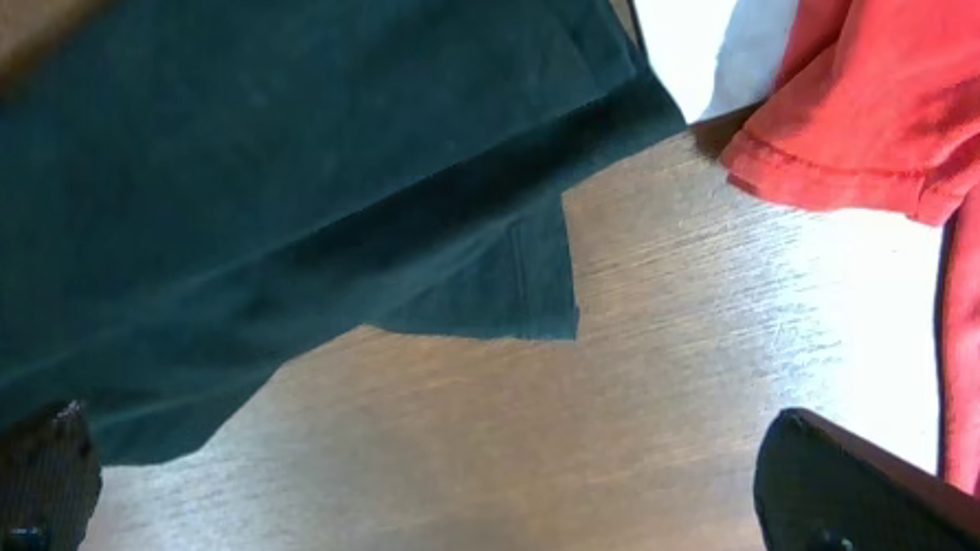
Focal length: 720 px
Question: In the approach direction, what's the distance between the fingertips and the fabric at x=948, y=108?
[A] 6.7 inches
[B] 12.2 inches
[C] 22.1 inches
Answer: A

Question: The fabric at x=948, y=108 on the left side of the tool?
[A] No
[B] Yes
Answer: A

